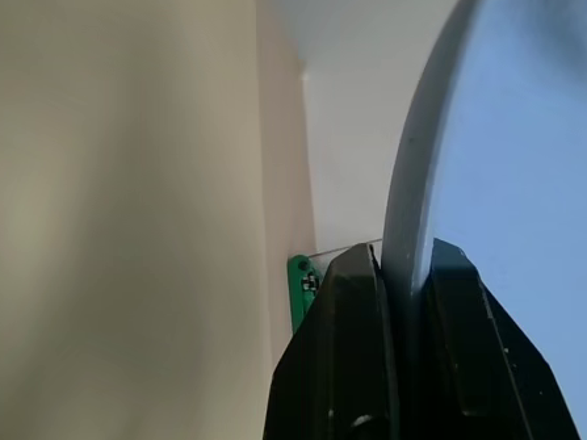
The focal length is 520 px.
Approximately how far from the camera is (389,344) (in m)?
0.065

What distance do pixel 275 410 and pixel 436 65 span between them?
62 mm

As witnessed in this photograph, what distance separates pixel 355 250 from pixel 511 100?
7.2 cm

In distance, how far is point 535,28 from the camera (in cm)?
13.3

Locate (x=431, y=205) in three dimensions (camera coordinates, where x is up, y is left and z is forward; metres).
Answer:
(0.002, -0.020, 0.075)

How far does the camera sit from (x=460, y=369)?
61mm

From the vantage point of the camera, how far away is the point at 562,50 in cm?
14.3

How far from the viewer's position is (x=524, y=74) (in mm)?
132

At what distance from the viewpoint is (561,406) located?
0.197 feet

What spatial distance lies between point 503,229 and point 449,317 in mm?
67

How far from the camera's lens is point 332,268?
3.08 inches

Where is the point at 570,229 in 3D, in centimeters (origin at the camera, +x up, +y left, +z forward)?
(-0.3, -8.2, 14.7)

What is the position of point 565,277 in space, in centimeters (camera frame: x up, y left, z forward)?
(-1.7, -8.0, 14.6)

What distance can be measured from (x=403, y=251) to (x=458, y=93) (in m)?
0.026

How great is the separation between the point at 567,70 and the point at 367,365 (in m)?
0.125

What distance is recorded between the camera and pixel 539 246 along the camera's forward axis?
13.6cm

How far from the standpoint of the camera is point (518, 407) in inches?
2.30
